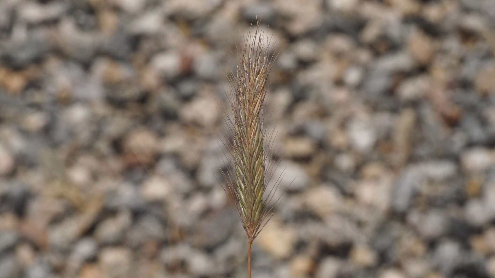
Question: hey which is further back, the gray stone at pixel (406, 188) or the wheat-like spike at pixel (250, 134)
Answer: gray stone

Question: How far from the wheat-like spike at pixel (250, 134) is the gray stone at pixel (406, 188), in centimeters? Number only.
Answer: 20.4

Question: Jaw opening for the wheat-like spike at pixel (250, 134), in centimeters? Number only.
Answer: 1.4

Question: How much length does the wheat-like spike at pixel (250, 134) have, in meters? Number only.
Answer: 0.061

